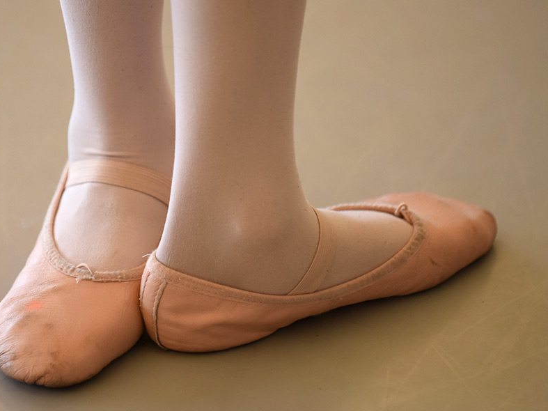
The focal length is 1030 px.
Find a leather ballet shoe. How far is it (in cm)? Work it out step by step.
Location: (264, 314)
Opposite edges: (146, 326), (494, 224)
Size in the image = sqrt((494 - 146)^2 + (326 - 224)^2) = 363 px
Real size ≈ 21.3 cm
Distance from the camera = focal length * real size / size in the image = 1030 * 21.3 / 363 = 60.4 cm
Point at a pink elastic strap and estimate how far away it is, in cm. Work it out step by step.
Location: (120, 177)
Opposite edges: (68, 166), (171, 186)
Size in the image = sqrt((171 - 68)^2 + (186 - 166)^2) = 105 px
Real size ≈ 6.6 cm
Distance from the camera = focal length * real size / size in the image = 1030 * 6.6 / 105 = 64.7 cm
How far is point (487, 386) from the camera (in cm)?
56.5
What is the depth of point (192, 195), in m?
0.56
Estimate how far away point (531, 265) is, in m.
0.66
